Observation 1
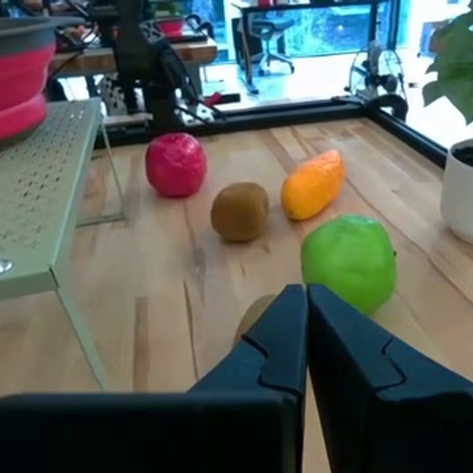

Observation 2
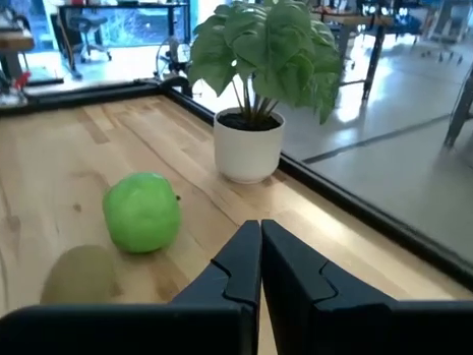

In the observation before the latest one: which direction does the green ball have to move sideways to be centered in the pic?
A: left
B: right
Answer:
A
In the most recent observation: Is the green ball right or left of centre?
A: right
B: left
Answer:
B
